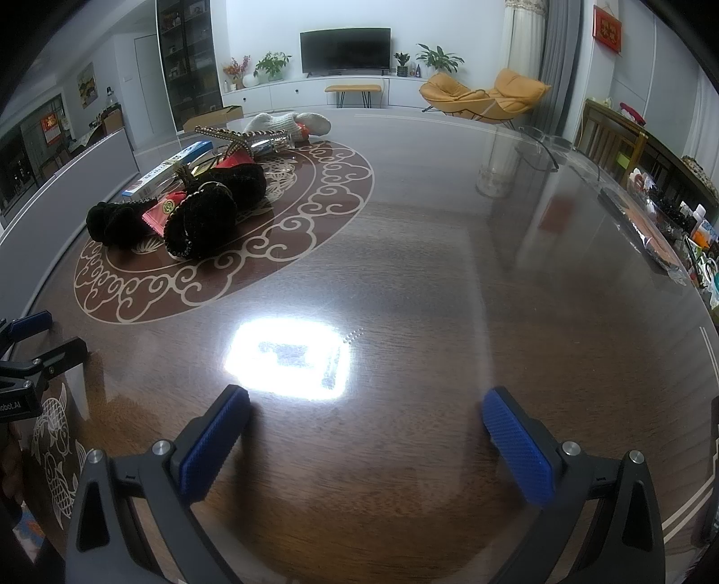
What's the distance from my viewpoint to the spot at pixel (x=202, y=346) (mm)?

around 127 mm

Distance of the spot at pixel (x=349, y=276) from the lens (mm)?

around 155 mm

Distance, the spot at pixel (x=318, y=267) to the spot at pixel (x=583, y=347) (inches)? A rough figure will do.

around 7 in

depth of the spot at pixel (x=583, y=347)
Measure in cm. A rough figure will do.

around 12 cm

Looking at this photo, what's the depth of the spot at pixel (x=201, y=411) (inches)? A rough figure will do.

around 4 in

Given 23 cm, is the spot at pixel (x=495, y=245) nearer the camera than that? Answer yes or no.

yes

